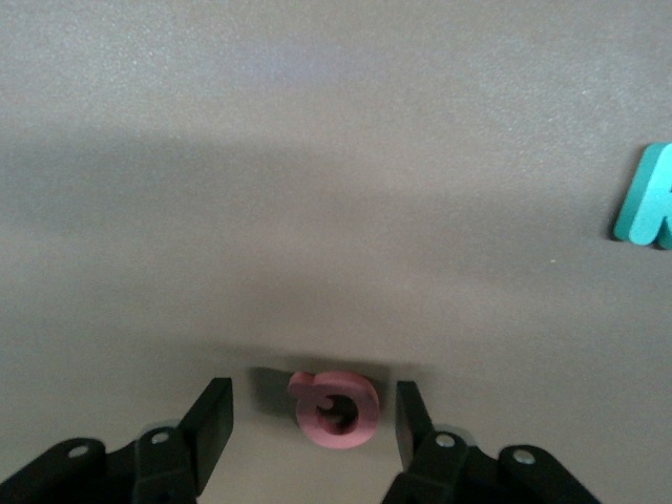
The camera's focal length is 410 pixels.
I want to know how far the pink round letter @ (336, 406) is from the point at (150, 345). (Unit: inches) 3.1
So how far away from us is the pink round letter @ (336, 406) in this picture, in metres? 0.165
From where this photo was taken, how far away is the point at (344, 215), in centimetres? 14.5
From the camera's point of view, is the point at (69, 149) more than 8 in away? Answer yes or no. no
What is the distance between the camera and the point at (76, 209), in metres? 0.150
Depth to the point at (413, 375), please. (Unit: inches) 6.3
